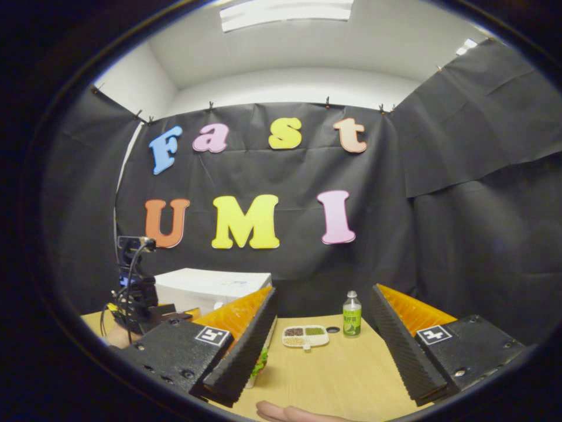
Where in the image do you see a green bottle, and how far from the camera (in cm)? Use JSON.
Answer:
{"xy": [352, 316], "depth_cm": 48.0}

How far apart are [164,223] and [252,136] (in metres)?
0.76

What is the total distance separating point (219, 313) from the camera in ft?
0.33

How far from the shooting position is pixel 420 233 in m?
0.75

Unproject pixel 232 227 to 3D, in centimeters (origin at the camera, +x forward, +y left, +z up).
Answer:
(94.8, 25.5, -9.5)

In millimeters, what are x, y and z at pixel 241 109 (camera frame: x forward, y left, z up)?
(1090, 302, 762)

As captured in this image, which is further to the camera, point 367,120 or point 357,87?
point 357,87

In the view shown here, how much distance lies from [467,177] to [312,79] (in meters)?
1.62

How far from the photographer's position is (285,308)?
81.9 centimetres

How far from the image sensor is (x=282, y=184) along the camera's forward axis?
98.2 centimetres

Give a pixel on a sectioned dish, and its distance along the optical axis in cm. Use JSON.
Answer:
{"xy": [305, 335], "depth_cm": 54.3}

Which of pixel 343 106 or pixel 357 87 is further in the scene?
pixel 357 87

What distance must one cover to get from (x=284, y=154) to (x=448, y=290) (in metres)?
1.14

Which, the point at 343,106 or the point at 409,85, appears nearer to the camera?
the point at 343,106

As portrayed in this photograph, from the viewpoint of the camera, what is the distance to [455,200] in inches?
20.96

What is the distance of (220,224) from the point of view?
95.6 cm

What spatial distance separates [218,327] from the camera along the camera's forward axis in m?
0.08

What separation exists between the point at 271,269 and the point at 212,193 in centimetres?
55.7

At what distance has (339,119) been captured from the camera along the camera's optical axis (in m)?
1.04
